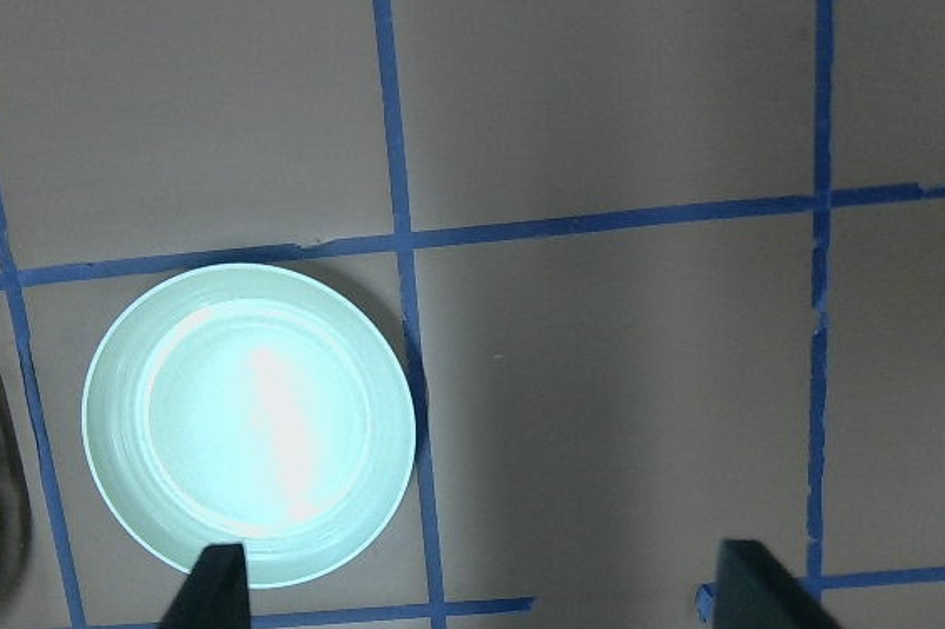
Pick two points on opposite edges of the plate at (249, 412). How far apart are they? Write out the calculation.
Real size ≈ 19.5 cm
Edge pixels: (85, 387), (413, 459)
Apparent size = sqrt((413 - 85)^2 + (459 - 387)^2) = 336 px
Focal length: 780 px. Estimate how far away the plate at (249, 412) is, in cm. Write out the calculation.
Distance = focal length * real size / apparent size = 780 * 19.5 / 336 = 45.3 cm
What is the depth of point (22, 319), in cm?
46.9
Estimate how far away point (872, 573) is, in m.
0.49
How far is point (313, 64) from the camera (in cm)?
43.1
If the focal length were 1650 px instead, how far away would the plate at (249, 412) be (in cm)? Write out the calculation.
Distance = focal length * real size / apparent size = 1650 * 19.5 / 336 = 95.8 cm
